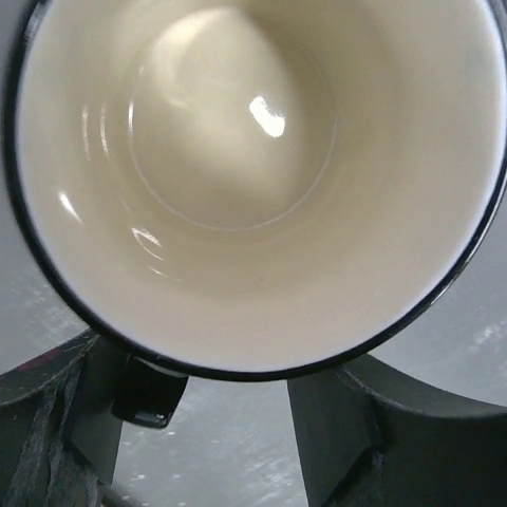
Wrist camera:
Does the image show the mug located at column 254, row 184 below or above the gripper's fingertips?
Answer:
In the image, the mug located at column 254, row 184 is above the gripper's fingertips.
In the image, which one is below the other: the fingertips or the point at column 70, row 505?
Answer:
In the image, the point at column 70, row 505 is below the fingertips.
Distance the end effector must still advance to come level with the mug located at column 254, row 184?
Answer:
The forward offset of the mug located at column 254, row 184 from the gripper's fingertips along the tool axis is 34 millimetres.
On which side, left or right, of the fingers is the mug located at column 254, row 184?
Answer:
To bring the tool in line with the mug located at column 254, row 184, nudge it right.
